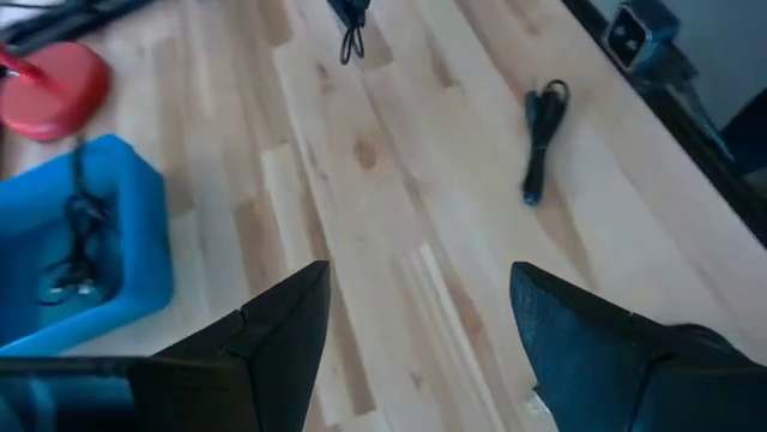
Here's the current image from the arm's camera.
Q: Is the blue bin located at x=128, y=256 less than 20 inches from where the fingers end?
[A] No
[B] Yes
A: B
